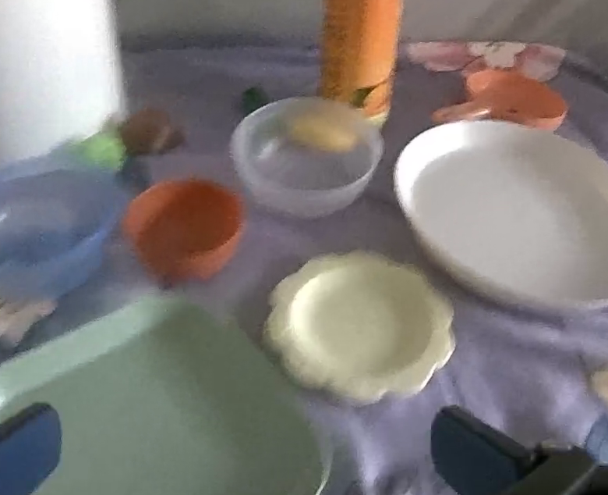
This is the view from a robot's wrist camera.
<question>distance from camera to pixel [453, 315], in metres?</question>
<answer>0.314</answer>
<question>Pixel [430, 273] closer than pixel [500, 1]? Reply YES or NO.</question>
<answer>YES</answer>
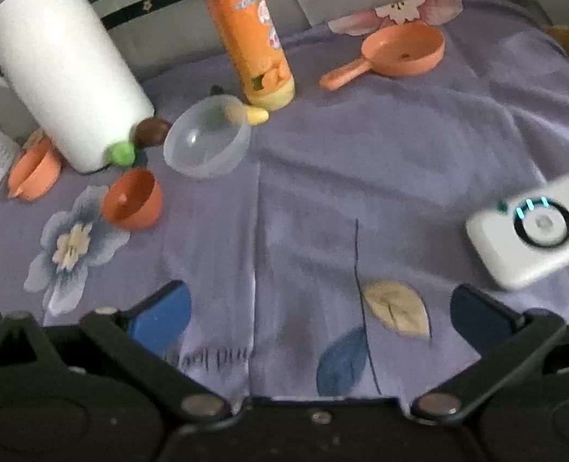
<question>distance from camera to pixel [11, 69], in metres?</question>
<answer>0.370</answer>
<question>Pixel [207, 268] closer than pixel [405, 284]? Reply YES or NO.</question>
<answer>NO</answer>
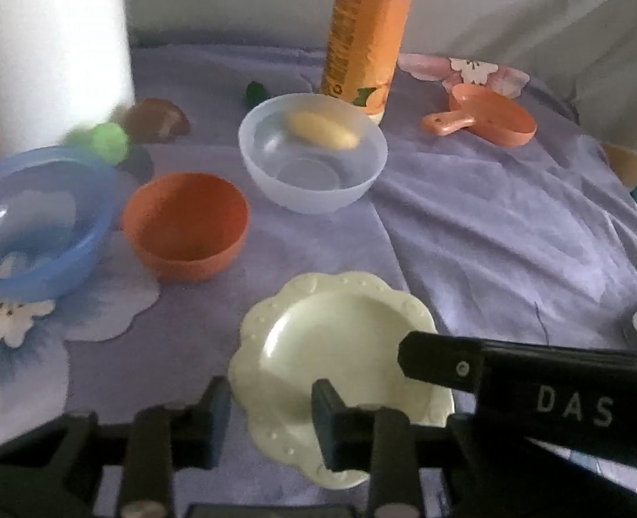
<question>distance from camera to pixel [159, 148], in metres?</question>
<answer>0.291</answer>
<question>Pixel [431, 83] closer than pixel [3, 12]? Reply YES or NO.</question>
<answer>NO</answer>
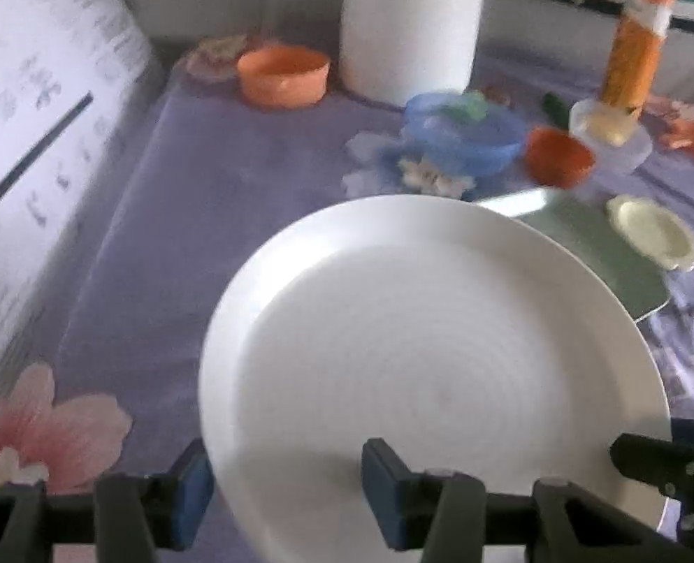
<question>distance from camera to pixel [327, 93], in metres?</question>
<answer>0.522</answer>
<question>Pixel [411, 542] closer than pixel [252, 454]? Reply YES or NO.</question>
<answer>YES</answer>
